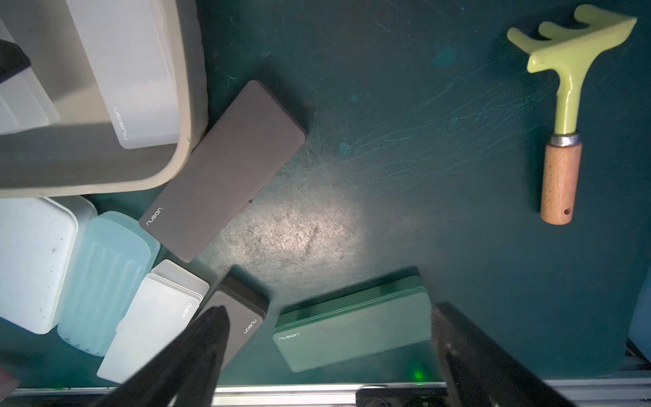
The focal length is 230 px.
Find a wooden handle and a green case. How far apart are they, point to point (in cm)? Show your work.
Wooden handle: pixel (561, 157), depth: about 20.6 cm
Green case: pixel (376, 320), depth: about 27.6 cm
Gap across the image: about 22.9 cm
Depth gap = 27.6 - 20.6 = 7.0 cm
Distance = sqrt(gap across the image^2 + depth gap^2) = sqrt(22.9^2 + 7.0^2) = 23.9 cm
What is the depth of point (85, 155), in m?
0.22
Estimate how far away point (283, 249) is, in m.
0.28
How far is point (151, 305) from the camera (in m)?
0.27
